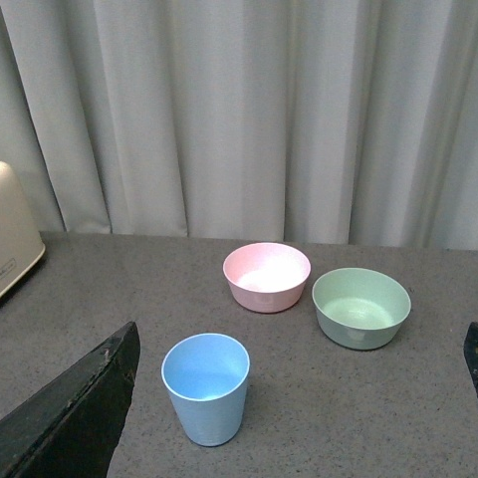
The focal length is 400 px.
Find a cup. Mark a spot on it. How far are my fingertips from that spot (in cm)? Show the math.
Where the fingertips would meet: at (292, 332), depth ≈ 10.0 cm
Cup: at (206, 367), depth ≈ 39.7 cm
Ahead = object depth - fingertip depth = 39.7 - 10.0 = 29.7 cm
Right of the fingertips ≈ -6.3 cm
Down from the fingertips ≈ 10.2 cm
Total distance = √(ahead² + right² + down²) = √(29.7² + (-6.3)² + 10.2²) = 32.0 cm
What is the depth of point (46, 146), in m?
0.61
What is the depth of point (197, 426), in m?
0.34
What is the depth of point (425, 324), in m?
0.51
